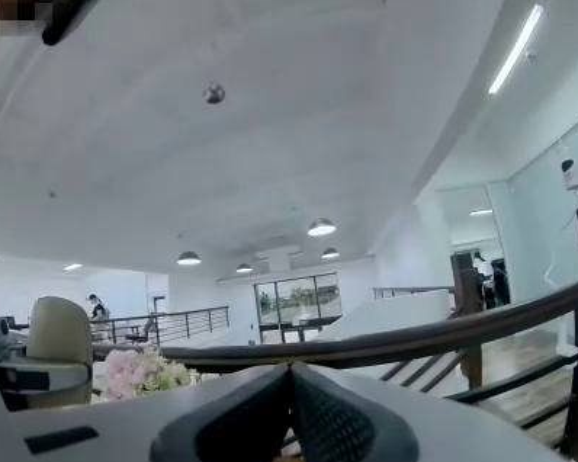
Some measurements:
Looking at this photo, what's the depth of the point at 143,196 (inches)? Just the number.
155.0
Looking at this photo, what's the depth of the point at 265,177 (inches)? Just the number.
162.9
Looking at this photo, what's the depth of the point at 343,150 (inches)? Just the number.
145.0
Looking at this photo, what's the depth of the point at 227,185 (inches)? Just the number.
163.3
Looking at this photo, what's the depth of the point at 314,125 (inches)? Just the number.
124.0
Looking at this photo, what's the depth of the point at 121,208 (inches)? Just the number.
153.0
